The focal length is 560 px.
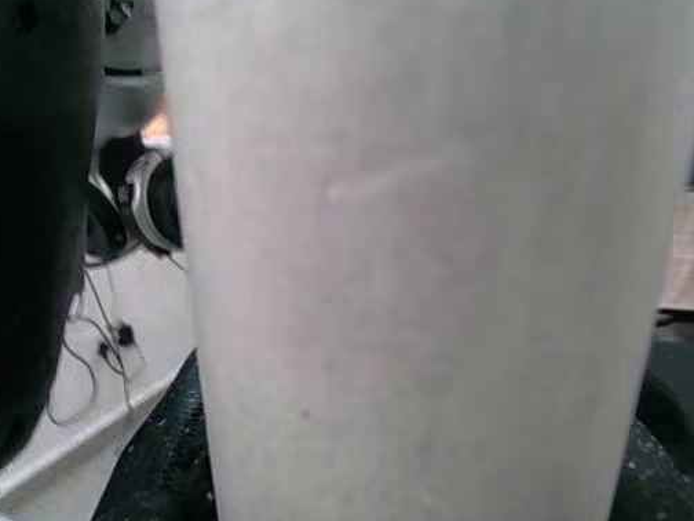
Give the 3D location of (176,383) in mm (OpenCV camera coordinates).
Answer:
(-24, 17, 76)

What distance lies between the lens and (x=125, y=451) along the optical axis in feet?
0.217

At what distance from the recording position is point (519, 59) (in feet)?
0.142

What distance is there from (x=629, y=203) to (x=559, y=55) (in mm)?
14

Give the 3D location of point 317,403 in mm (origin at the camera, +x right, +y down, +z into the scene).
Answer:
(-3, 13, 51)

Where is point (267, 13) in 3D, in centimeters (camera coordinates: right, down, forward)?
(-0.6, -1.9, 4.4)

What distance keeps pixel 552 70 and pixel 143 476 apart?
0.058 metres

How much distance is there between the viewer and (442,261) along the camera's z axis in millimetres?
48

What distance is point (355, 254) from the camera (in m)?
0.048

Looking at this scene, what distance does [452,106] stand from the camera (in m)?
0.044

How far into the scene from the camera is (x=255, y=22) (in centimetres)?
4.4

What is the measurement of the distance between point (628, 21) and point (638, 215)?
0.63 inches

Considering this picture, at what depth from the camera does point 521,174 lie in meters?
0.046

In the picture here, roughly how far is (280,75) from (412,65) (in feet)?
0.034

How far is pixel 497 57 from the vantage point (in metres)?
0.043

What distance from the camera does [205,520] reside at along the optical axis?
61 mm
